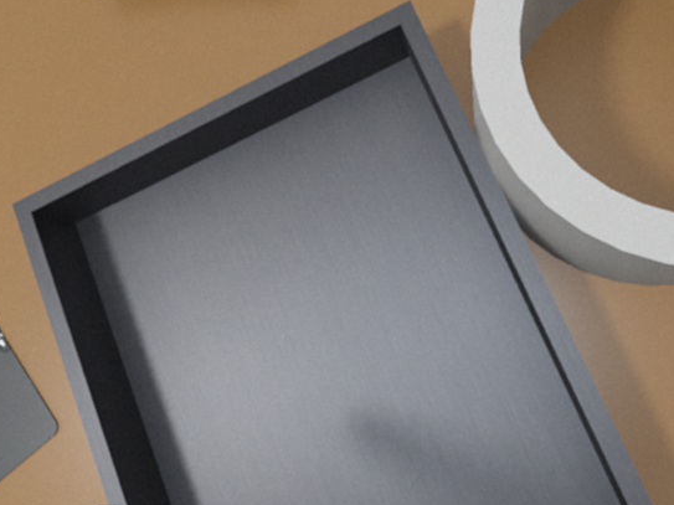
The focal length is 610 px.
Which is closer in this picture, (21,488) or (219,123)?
(219,123)

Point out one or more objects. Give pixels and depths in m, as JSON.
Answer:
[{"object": "tray", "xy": [328, 330], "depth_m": 0.175}]

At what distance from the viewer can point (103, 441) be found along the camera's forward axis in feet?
0.543

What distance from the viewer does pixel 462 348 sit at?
0.166 metres

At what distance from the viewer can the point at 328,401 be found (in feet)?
0.567

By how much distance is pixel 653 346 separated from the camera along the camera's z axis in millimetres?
157

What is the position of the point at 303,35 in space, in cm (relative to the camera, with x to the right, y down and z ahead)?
(-1.0, -6.7, 19.1)

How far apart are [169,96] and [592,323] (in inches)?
5.74

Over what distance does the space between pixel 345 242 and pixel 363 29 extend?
2.29 inches

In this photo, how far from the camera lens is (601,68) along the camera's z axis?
169 millimetres

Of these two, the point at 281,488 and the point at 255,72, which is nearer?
the point at 281,488

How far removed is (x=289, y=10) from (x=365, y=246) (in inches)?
3.13

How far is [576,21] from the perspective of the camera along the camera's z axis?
172mm

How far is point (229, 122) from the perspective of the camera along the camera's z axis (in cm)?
17.4

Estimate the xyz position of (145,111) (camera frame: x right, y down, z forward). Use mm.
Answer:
(-62, -46, 201)

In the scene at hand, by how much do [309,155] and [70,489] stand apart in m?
0.127

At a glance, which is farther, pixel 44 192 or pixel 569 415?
pixel 44 192

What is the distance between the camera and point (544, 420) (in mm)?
159
